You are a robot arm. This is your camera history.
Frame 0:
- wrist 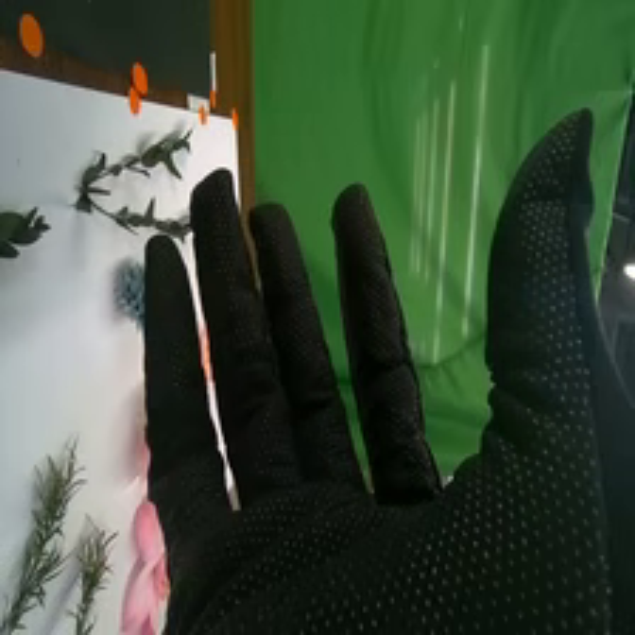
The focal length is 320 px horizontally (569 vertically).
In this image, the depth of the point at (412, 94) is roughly 541 mm.
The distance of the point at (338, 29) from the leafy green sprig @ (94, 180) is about 404 mm.
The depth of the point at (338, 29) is 522 mm.
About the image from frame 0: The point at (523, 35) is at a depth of 521 mm.
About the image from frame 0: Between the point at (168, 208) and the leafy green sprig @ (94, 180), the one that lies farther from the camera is the point at (168, 208).
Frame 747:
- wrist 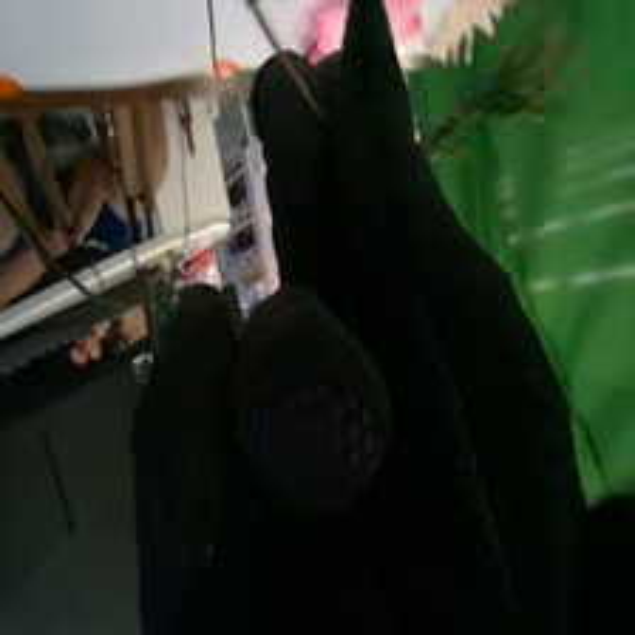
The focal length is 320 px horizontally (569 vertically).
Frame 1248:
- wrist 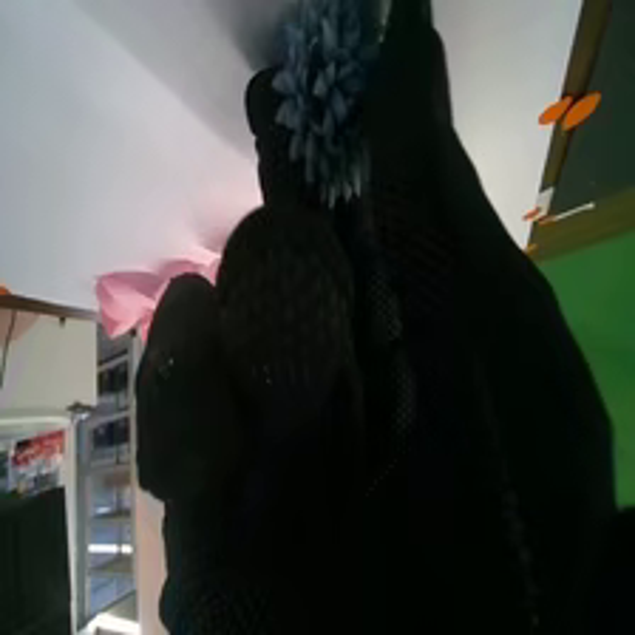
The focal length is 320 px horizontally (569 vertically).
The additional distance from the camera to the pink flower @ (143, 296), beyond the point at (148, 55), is 112 mm.
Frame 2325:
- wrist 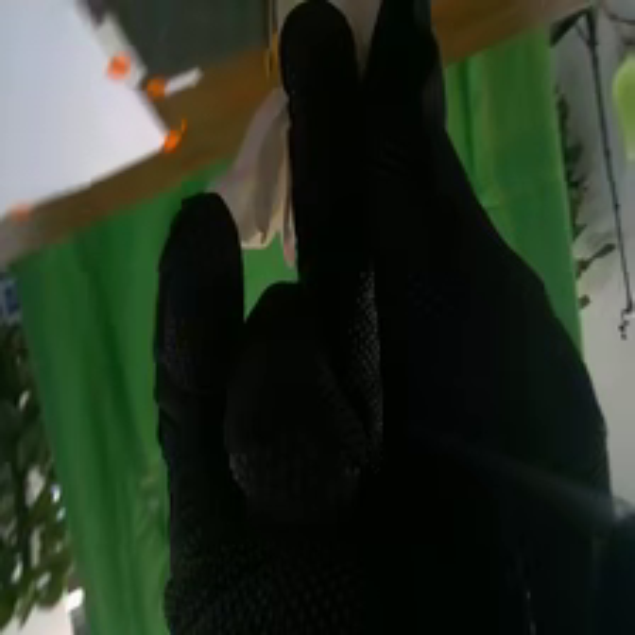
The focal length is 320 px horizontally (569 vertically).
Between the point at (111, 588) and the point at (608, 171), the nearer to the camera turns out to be the point at (111, 588).
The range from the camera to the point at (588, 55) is 2351 mm.
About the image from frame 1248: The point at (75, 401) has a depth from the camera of 1801 mm.
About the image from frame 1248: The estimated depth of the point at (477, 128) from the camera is 147 mm.
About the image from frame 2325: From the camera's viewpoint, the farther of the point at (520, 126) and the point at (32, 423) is the point at (32, 423).
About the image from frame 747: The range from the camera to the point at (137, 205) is 778 mm.
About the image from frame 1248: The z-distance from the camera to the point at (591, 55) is 124 mm.
